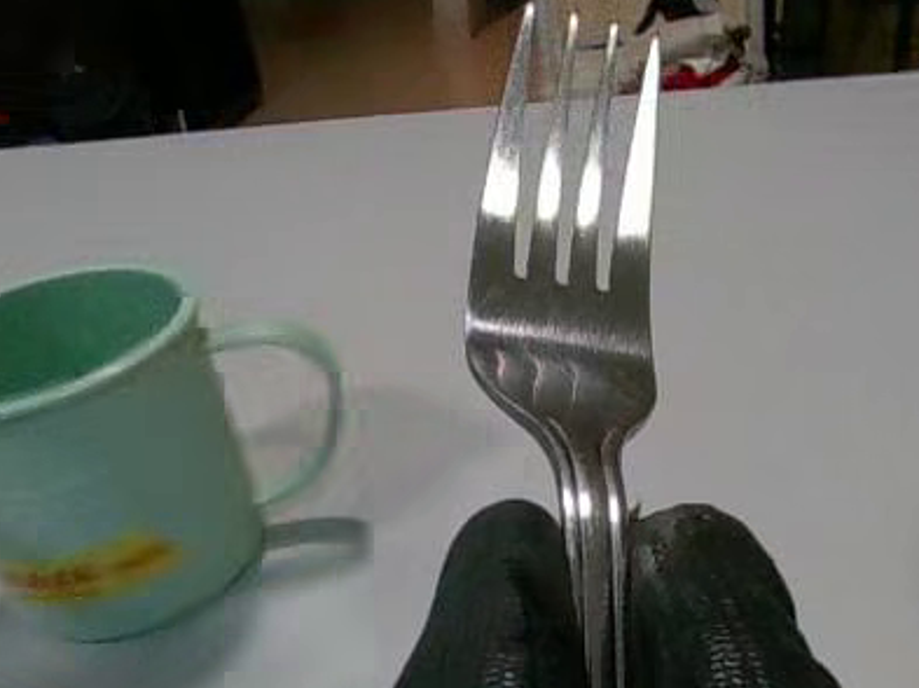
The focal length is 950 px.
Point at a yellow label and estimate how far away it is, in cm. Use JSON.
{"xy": [99, 572], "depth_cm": 24.6}
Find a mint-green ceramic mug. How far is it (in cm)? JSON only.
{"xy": [59, 403], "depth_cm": 21.9}
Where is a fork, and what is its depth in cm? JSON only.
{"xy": [557, 326], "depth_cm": 12.7}
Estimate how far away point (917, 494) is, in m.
0.264
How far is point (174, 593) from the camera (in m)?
0.261
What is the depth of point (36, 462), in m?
0.226
